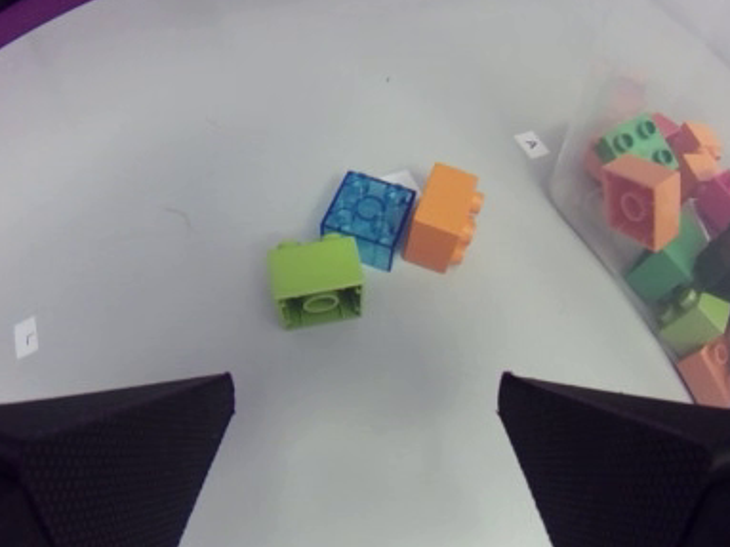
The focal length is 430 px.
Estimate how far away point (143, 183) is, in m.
0.200
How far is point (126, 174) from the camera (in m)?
0.203
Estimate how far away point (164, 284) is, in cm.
17.5
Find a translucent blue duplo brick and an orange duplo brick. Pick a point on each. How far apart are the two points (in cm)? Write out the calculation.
Translucent blue duplo brick: at (370, 208), depth ≈ 17.6 cm
Orange duplo brick: at (450, 202), depth ≈ 16.3 cm
Difference across the image ≈ 3.1 cm
Depth difference = 17.6 - 16.3 = 1.3 cm
Straight-line distance = √(difference across the image² + depth difference²) = √(3.1² + 1.3²) = 3.4 cm
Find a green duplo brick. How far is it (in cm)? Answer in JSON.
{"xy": [662, 273], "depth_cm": 15.3}
